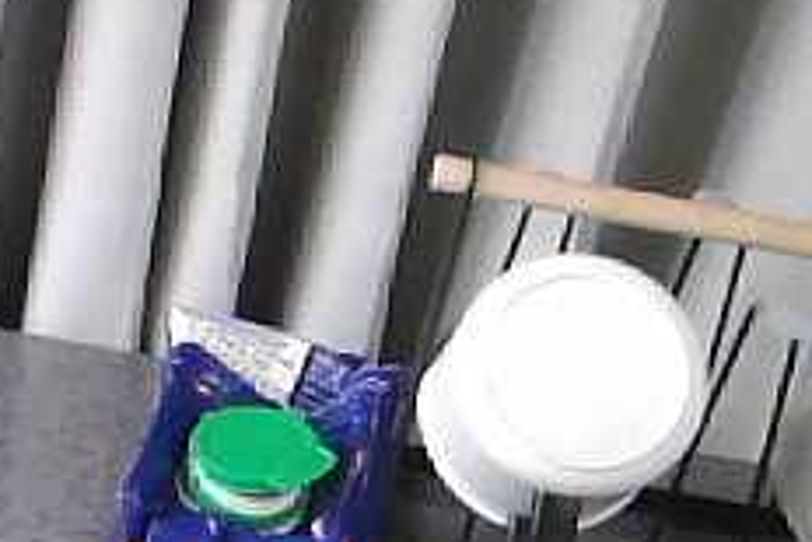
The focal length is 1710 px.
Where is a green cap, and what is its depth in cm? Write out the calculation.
Location: (257, 459)
Edges: (189, 444), (314, 478)
Size in the image = sqrt((314 - 189)**2 + (478 - 444)**2) = 130 px
Real size ~ 3.1 cm
Distance = focal length * real size / size in the image = 1710 * 3.1 / 130 = 40.8 cm
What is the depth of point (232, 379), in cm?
43.1
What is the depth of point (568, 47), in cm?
76.9
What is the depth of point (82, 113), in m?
0.802
